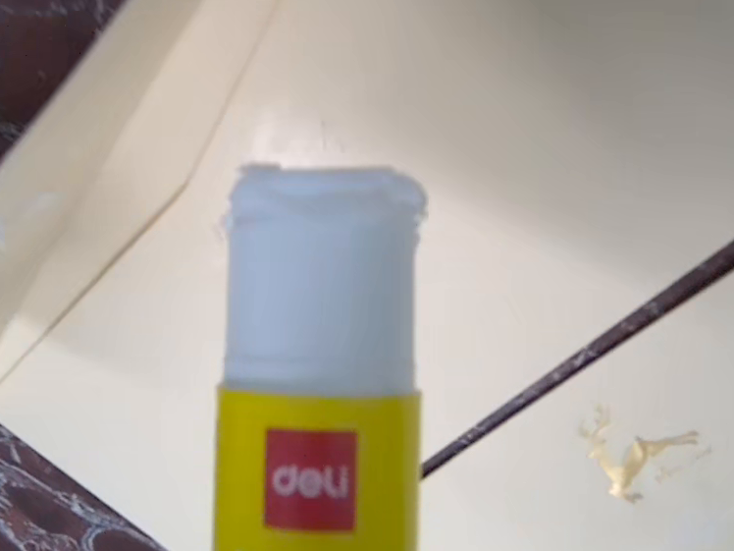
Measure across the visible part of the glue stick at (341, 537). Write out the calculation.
Real size ~ 2.3 cm
Opposite edges: (214, 535), (415, 539)
Apparent size = sqrt((415 - 214)**2 + (539 - 535)**2) = 201 px
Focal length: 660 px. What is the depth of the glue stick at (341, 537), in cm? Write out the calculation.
Depth = focal length * real size / apparent size = 660 * 2.3 / 201 = 7.6 cm
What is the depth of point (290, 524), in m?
0.07
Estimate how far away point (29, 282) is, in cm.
18.1
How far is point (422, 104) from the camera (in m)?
0.14
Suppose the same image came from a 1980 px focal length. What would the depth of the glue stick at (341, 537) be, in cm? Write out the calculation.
Depth = focal length * real size / apparent size = 1980 * 2.3 / 201 = 22.7 cm
